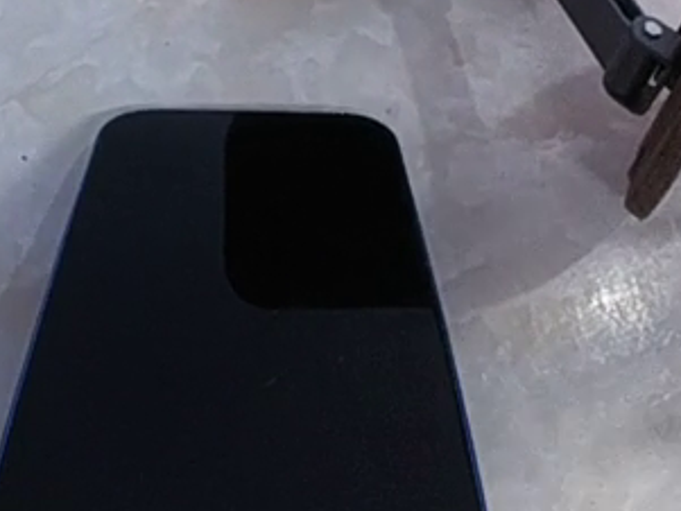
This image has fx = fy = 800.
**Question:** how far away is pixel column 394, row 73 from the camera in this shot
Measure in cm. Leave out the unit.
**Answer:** 21

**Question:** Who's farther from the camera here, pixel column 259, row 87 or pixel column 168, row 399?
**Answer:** pixel column 259, row 87

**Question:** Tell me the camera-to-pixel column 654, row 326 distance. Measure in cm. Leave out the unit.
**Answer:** 20

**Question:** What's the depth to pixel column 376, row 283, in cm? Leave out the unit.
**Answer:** 14

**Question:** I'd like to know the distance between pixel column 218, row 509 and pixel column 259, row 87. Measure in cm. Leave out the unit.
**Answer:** 13

